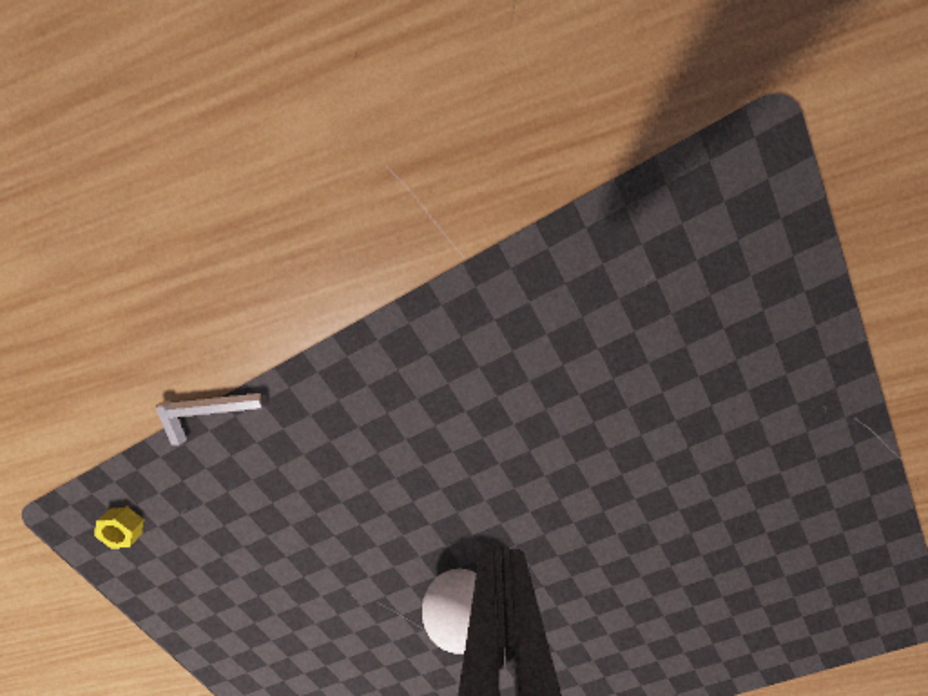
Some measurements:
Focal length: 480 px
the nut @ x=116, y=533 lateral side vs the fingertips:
Left.
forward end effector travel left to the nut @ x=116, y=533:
9.6 centimetres.
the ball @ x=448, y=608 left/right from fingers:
Left: 2.0 centimetres.
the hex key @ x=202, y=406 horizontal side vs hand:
Left.
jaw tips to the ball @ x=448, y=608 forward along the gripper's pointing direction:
6.4 centimetres.
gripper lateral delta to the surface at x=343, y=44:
Left: 5.8 centimetres.
